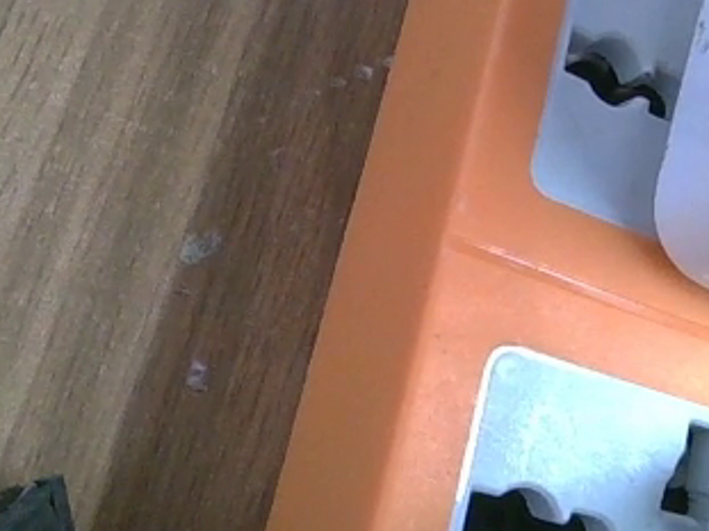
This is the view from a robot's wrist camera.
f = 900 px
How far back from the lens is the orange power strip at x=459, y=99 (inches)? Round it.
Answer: 4 inches
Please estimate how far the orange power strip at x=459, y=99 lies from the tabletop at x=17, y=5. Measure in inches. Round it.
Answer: 2 inches
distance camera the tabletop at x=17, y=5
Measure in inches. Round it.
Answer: 4 inches
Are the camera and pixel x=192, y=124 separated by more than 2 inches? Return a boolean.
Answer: True
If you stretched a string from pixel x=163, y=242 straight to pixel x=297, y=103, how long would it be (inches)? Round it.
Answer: 1 inch
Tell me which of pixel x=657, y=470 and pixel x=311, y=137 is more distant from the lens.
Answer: Pixel x=311, y=137
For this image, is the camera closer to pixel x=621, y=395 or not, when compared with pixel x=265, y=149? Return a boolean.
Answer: True
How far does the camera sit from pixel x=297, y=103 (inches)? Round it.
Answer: 5 inches
